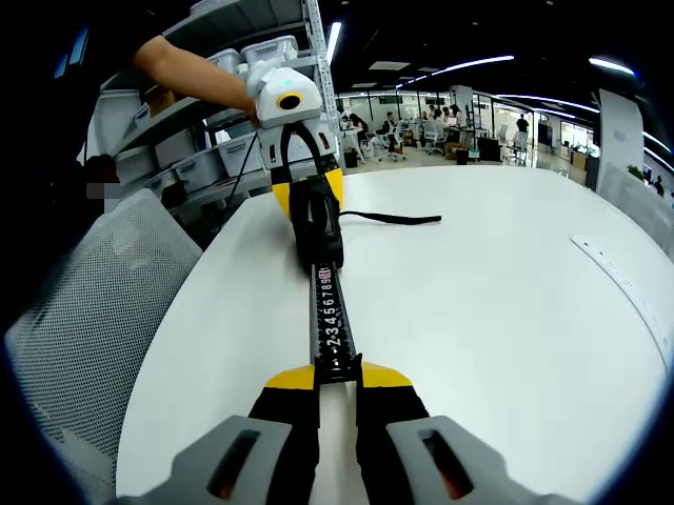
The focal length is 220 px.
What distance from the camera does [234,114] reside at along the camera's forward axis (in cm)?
170.5

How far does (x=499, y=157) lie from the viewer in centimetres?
365.0

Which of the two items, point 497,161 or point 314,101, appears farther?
point 497,161

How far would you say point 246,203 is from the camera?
51.5 cm

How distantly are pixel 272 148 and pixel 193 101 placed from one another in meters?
0.954

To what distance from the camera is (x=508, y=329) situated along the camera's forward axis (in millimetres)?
132

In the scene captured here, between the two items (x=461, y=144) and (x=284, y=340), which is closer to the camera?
(x=284, y=340)

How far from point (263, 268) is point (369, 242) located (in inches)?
5.12

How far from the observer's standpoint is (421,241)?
0.251 metres

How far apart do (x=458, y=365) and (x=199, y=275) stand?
1.036 feet

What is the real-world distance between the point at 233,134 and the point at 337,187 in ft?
4.207

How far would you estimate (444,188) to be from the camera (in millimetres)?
394

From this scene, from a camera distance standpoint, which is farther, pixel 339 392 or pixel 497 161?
pixel 497 161

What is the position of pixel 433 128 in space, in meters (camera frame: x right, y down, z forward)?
(2.085, -2.969, 4.064)

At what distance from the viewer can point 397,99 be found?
4.745m

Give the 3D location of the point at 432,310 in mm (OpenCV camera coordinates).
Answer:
(74, 41, 166)

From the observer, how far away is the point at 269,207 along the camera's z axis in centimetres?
44.4
